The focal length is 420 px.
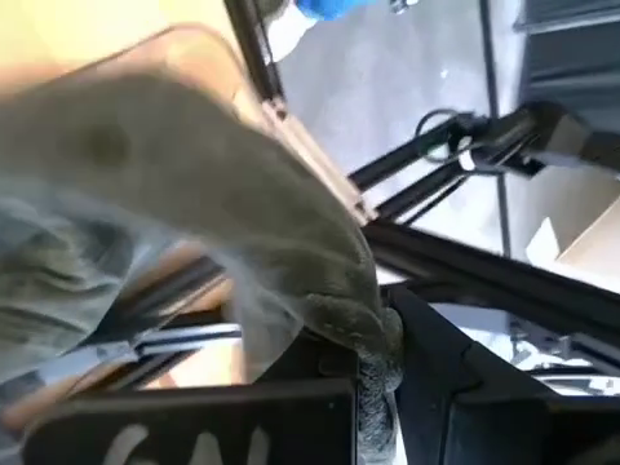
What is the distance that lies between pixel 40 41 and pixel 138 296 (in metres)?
0.193

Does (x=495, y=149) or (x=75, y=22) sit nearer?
(x=75, y=22)

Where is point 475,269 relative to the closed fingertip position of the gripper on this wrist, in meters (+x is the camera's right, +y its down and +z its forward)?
(0.086, 0.003, 0.150)

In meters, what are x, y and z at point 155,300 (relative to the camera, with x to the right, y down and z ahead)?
(-0.121, 0.054, 0.341)

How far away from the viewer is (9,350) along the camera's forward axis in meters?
0.283

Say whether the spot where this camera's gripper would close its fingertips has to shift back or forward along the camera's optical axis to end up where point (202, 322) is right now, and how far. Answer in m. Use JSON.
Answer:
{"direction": "forward", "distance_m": 0.208}

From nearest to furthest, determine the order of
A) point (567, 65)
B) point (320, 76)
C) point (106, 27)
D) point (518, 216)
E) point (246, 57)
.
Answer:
point (106, 27) → point (246, 57) → point (320, 76) → point (567, 65) → point (518, 216)

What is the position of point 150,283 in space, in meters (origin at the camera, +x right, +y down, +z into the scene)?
(-0.129, 0.042, 0.354)

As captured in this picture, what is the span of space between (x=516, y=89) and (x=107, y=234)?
210.6 cm

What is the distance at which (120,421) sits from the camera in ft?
0.117

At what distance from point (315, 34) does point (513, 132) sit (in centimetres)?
103.5

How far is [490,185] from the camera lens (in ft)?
6.683

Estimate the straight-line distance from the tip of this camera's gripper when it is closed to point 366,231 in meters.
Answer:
0.243

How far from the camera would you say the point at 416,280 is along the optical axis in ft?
0.888

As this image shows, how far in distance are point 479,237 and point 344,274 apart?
7.187 ft

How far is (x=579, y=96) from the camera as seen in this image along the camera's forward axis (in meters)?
1.646

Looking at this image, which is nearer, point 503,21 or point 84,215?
point 84,215

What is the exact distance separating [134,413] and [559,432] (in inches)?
1.42

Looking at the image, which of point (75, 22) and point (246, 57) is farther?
point (246, 57)

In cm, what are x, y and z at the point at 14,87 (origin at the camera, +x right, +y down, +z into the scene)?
(-19.9, -9.9, 30.2)

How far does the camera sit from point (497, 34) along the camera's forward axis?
1.772 meters

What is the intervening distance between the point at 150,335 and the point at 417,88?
1536 millimetres

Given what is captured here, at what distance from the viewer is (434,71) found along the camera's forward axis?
5.352ft

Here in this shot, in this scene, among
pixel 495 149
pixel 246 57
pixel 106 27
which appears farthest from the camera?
pixel 495 149

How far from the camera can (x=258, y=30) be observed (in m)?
0.382

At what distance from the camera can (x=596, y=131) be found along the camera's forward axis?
405mm

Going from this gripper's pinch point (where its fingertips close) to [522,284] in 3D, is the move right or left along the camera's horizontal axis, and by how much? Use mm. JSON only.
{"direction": "right", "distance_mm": 104}
